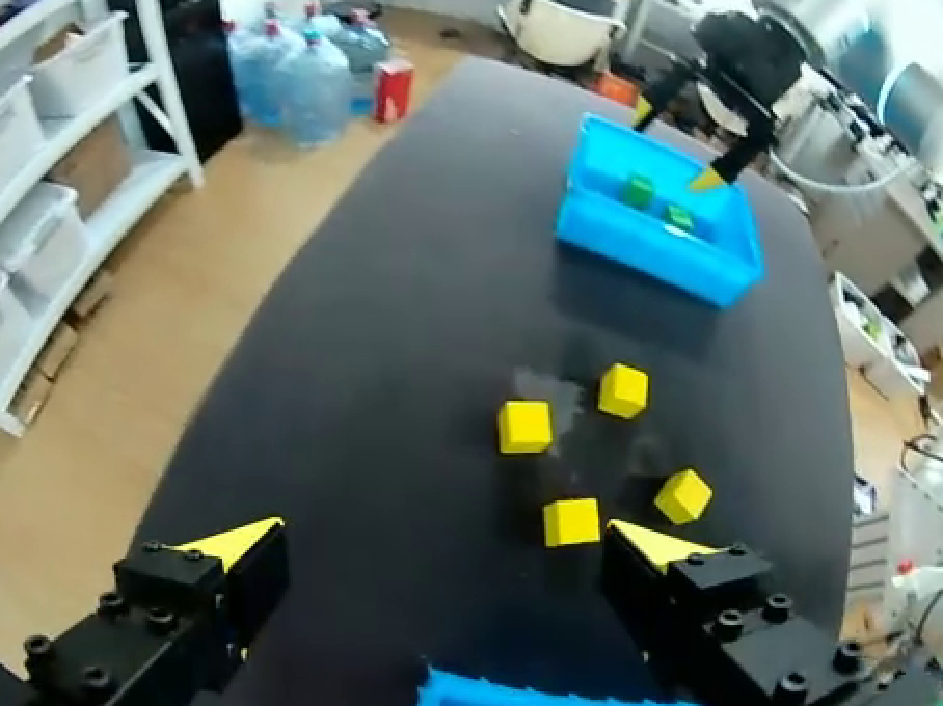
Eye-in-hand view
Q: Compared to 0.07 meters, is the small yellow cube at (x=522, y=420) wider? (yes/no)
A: No.
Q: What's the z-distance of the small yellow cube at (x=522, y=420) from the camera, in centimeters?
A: 30.5 centimeters.
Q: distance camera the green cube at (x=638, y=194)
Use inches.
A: 17.7 inches.
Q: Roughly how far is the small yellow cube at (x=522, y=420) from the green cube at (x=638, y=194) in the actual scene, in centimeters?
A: 33.0 centimeters.
